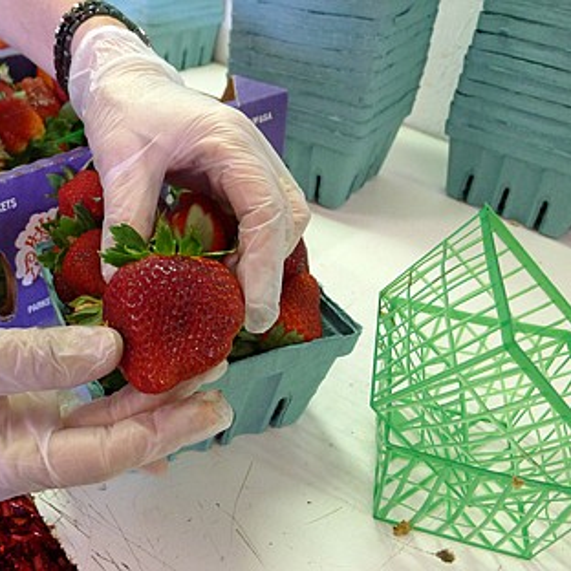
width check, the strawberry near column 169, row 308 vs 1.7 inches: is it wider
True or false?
True.
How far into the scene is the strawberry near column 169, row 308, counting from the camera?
Looks like 19.6 inches.
